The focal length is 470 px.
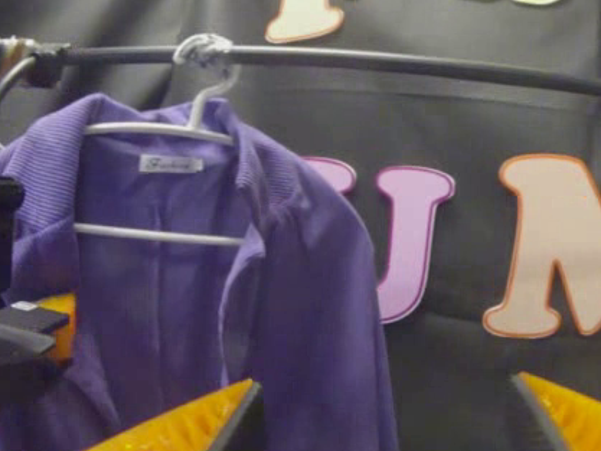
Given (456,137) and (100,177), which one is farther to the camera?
(456,137)

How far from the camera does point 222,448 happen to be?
0.348 ft

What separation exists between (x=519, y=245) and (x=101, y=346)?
0.534 metres

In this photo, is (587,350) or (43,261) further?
(587,350)

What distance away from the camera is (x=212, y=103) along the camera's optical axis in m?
0.377

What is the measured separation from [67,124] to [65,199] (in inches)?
2.47

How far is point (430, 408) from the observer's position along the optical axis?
2.153ft

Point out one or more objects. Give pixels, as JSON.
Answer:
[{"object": "jacket", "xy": [307, 345]}]

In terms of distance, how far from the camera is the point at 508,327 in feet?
1.976

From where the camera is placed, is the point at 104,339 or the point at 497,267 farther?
the point at 497,267

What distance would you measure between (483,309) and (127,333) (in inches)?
19.40

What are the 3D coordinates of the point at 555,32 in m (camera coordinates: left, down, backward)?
(-0.397, -0.351, -0.590)

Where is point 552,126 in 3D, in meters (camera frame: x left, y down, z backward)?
(-0.363, -0.163, -0.580)

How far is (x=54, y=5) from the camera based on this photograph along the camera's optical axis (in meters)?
0.665

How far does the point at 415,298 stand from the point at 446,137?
281 millimetres

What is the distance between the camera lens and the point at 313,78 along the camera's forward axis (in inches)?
30.73

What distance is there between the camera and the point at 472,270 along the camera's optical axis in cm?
62.7

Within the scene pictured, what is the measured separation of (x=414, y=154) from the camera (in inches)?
26.64
